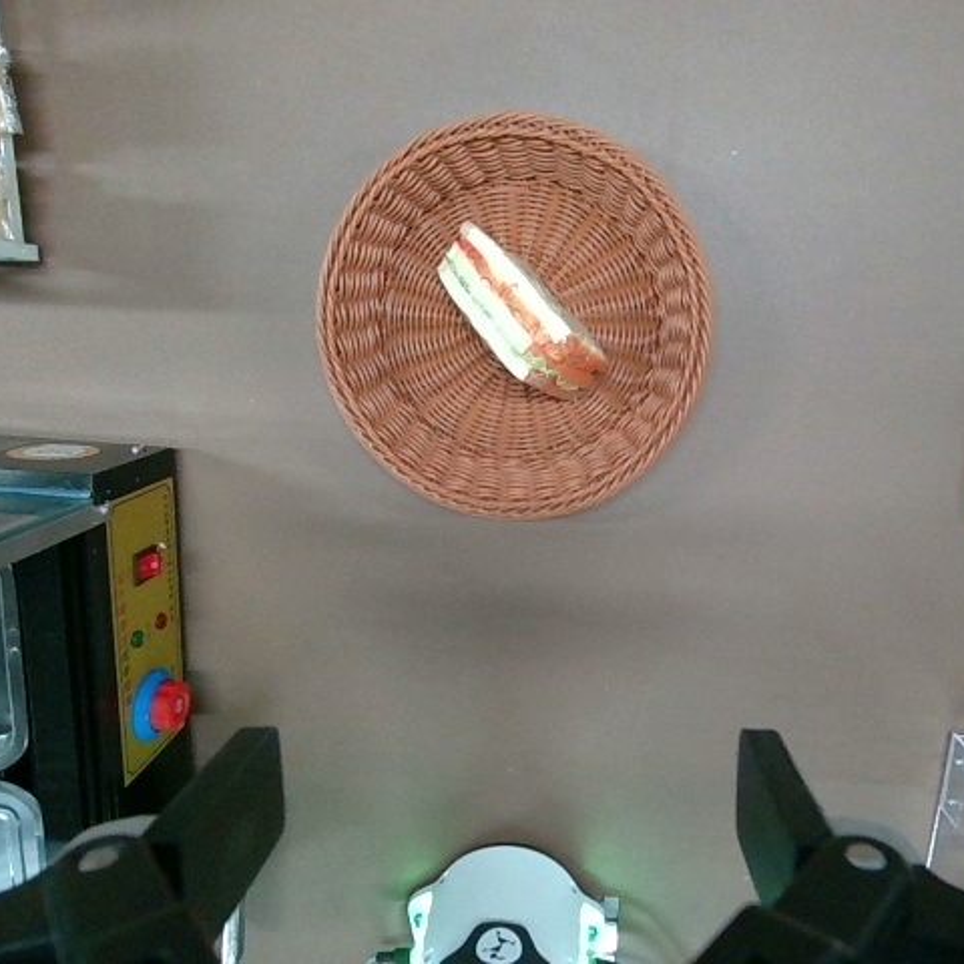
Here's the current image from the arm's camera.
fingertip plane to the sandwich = 14.9 inches
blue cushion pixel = Not in the image
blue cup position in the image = Not in frame
